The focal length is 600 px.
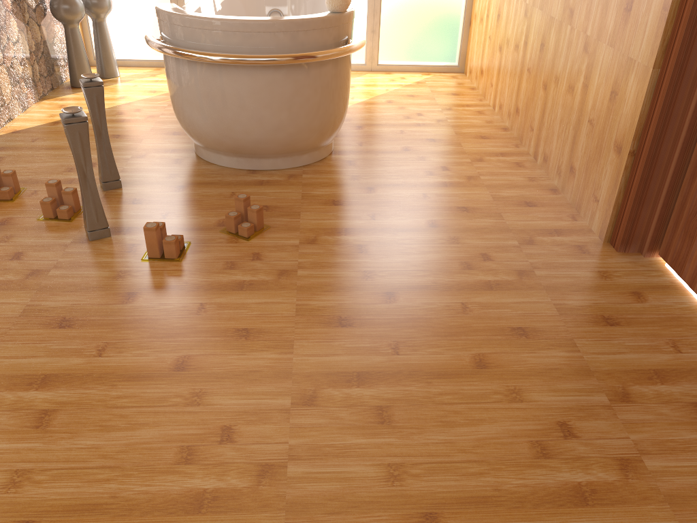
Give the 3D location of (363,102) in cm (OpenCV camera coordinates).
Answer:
(10, -100, 381)

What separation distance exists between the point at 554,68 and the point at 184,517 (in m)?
2.47

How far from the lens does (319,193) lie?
2636 mm

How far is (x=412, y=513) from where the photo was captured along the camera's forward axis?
128 centimetres

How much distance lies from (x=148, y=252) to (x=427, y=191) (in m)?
1.23

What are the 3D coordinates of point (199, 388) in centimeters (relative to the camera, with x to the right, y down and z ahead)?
(-39, 33, 158)

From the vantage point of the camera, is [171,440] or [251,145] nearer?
[171,440]

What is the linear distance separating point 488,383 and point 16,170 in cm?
232

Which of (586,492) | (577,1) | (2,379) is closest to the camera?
(586,492)

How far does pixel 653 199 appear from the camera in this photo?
2.15m

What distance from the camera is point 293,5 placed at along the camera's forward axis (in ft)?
12.7

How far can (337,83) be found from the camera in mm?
2665

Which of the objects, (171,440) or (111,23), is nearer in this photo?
(171,440)

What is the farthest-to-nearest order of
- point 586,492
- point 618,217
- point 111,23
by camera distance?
point 111,23, point 618,217, point 586,492

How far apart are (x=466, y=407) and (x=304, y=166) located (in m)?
1.65

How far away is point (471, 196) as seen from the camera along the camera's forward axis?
2.65 metres

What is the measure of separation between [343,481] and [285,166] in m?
1.79

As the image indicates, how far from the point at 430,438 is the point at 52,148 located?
2.47 m

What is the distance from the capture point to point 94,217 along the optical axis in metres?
2.19

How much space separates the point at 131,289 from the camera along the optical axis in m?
1.97

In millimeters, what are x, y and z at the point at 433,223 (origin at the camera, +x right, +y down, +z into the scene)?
(340, -154, 2424)

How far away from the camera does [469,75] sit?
435cm

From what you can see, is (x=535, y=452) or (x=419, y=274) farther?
(x=419, y=274)
